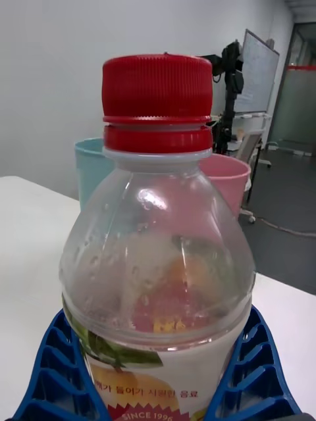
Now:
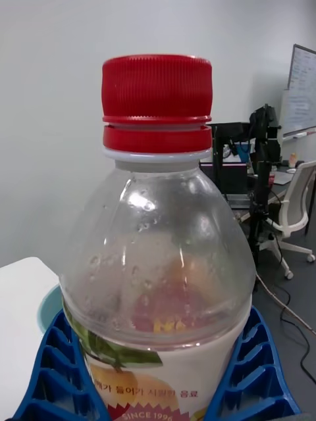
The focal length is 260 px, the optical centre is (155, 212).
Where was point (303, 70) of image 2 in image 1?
[252, 56]
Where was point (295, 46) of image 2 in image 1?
[247, 31]
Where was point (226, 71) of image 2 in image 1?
[188, 43]
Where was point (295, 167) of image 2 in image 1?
[242, 139]
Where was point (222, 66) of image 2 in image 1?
[185, 38]
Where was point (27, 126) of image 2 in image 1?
out of view
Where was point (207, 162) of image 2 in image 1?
hidden
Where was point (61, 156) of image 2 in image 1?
[29, 97]
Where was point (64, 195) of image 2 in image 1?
[30, 138]
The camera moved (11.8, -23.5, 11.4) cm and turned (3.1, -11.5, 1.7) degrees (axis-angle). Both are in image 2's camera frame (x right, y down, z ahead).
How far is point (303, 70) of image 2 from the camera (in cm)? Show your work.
In image 1: (252, 56)
Lens distortion: too large to triangulate
Depth ≈ 290.8 cm
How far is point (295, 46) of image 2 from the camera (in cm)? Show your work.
In image 1: (247, 31)
Lens distortion: too large to triangulate
Depth ≈ 262.8 cm
